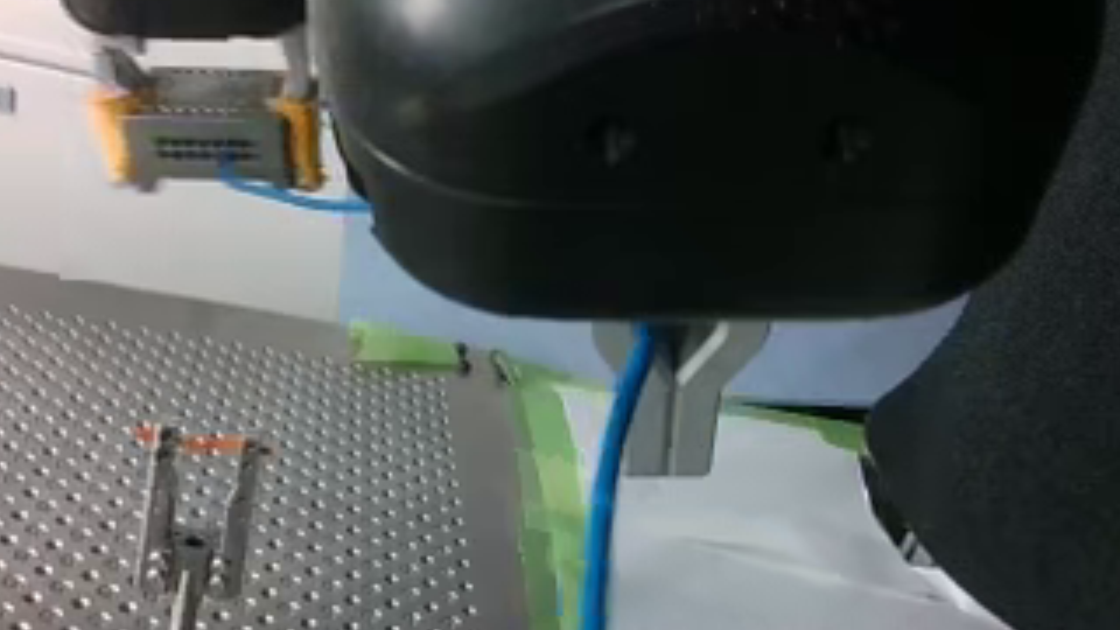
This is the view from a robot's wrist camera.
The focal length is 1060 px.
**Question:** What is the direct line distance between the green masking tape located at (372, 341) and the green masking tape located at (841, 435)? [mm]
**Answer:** 404 mm

